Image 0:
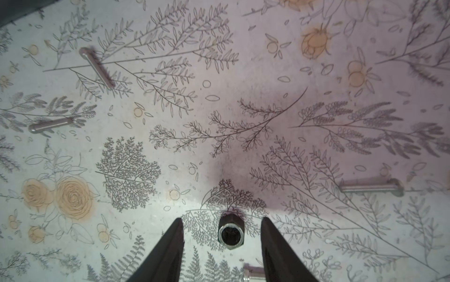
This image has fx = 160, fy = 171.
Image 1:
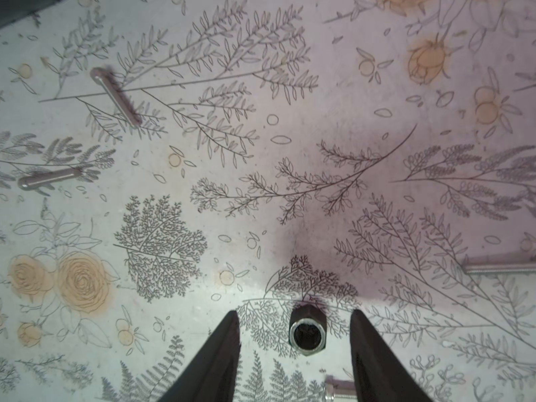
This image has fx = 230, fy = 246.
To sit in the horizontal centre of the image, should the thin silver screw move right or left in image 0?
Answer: Right
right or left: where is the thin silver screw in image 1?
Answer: Left
